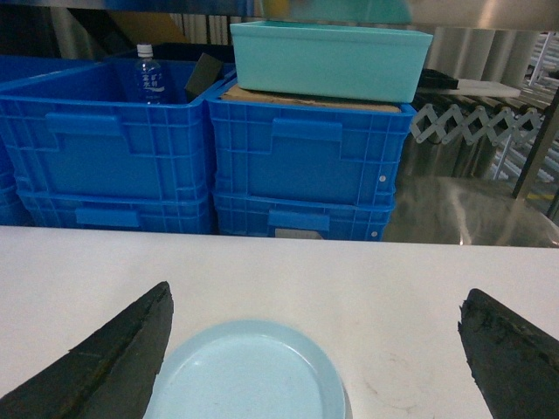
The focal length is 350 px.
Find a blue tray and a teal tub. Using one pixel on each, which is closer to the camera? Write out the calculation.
Blue tray: at (246, 378), depth ≈ 35.6 cm
Teal tub: at (331, 57), depth ≈ 54.9 cm
Depths: 35.6 < 54.9
Answer: blue tray
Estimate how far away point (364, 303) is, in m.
0.464
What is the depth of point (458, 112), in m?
1.411
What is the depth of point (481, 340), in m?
0.090
